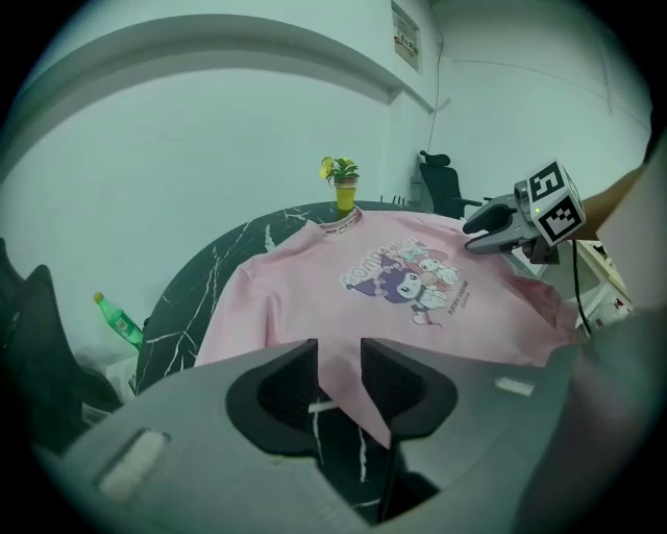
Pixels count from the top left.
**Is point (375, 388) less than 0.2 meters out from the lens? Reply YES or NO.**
YES

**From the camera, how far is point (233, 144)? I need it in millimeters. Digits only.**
481

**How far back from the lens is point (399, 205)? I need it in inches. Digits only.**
21.5

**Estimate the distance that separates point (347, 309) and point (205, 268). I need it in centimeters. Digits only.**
27.7

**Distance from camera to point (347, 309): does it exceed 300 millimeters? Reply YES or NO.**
NO

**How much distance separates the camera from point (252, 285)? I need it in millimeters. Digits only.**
183

